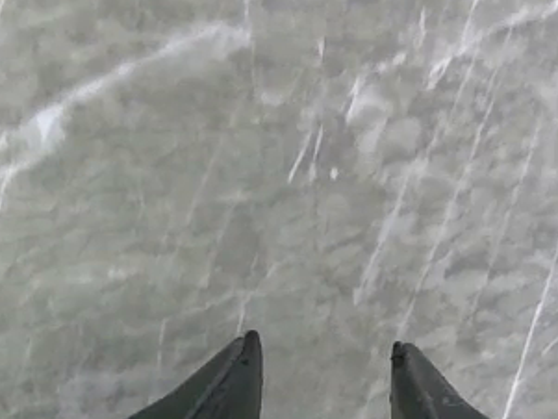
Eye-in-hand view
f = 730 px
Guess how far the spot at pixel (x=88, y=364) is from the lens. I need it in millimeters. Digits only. 285
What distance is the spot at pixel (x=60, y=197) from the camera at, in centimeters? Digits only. 28.4
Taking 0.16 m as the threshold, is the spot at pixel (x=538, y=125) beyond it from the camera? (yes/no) Yes
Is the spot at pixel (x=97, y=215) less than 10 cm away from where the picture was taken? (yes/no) No
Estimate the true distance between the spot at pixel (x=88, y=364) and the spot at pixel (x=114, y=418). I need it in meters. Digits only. 0.024
